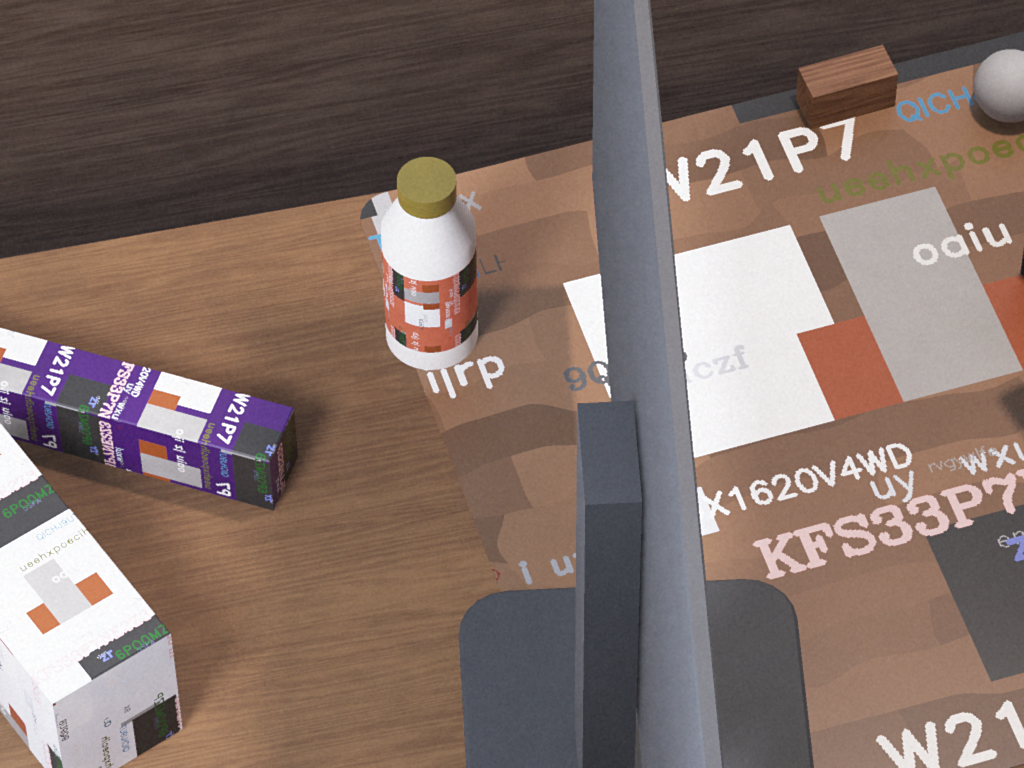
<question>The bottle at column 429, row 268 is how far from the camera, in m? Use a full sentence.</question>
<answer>From where the picture was taken, the bottle at column 429, row 268 is about 2.32m away.</answer>
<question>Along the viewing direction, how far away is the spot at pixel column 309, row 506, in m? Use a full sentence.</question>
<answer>The picture puts the spot at pixel column 309, row 506 at a depth of 2.34m.</answer>
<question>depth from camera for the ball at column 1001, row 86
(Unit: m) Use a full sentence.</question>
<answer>The distance between the lens and the ball at column 1001, row 86 is 2.46m.</answer>
